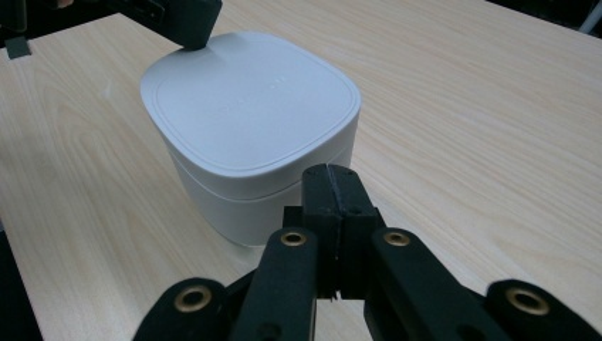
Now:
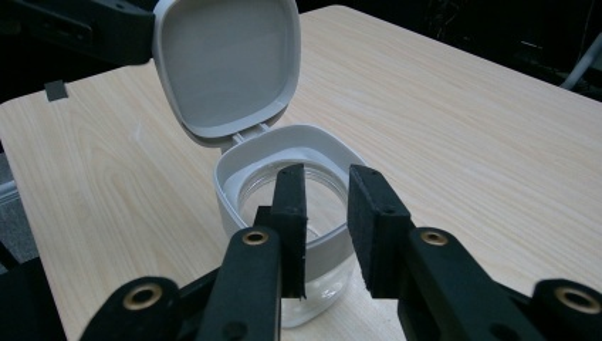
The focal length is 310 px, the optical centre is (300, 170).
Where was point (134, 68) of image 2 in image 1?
[104, 23]
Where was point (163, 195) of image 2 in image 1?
[135, 153]
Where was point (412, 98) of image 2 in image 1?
[408, 45]
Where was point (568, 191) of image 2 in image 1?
[576, 138]
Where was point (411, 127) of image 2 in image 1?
[405, 75]
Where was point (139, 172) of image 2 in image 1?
[110, 130]
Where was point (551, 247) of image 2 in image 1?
[554, 197]
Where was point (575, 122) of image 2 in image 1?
[587, 66]
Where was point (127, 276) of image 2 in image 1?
[95, 238]
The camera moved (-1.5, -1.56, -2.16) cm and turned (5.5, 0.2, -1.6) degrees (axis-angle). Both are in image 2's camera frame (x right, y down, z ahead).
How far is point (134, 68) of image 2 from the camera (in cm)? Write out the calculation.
In image 1: (104, 23)
Lens distortion: small
Without the rotation = (104, 23) rotated by (-5.5, -0.2, 1.6) degrees = (114, 53)
Parallax in x = 114 − 134 = -20 px
Pixels from centre = 114 − 300 = -186 px
Depth = (focal length × move right − pixels from centre × move ahead) ÷ parallax = (310 × (-1.5) − (-186) × (-2.16)) ÷ (-20) = (-465 − 401.76) ÷ (-20) = -866.76 ÷ (-20) = 43.3 cm
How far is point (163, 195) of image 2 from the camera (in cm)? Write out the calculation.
In image 1: (135, 153)
Lens distortion: small
Without the rotation = (135, 153) rotated by (-5.5, -0.2, 1.6) degrees = (134, 178)
Parallax in x = 134 − 163 = -29 px
Pixels from centre = 134 − 300 = -166 px
Depth = (focal length × move right − pixels from centre × move ahead) ÷ parallax = (310 × (-1.5) − (-166) × (-2.16)) ÷ (-29) = (-465 − 358.56) ÷ (-29) = -823.56 ÷ (-29) = 28.4 cm
